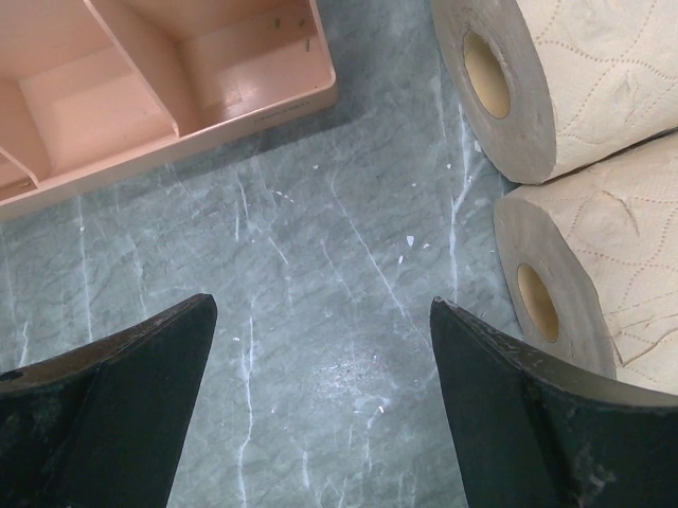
[request] Distance of the orange organizer at (160,95) from the lens, in centimeters? Tell me briefly.
[reply] 19.4 cm from the camera.
[request] How much distance separates the camera from the surface at (575,198), in centimeters? Answer in a sentence.
[reply] It's 16.7 cm away.
[request] Of the surface at (271,388) and the surface at (40,179), which one is farther from the camera? Answer in a sentence.
[reply] I'd go with the surface at (271,388).
[request] Looking at this photo, what's the depth of the surface at (94,215), in centimeters? Answer in a sentence.
[reply] Its depth is about 25.6 cm.
[request] please estimate depth for the surface at (209,447)
Use centimeters. Tell me briefly.
[reply] 27.9 cm from the camera.
[request] Judging from the image, how far is the orange organizer at (160,95) from the surface at (94,215), in centimeters? Answer in a sentence.
[reply] That's roughly 10.5 cm.
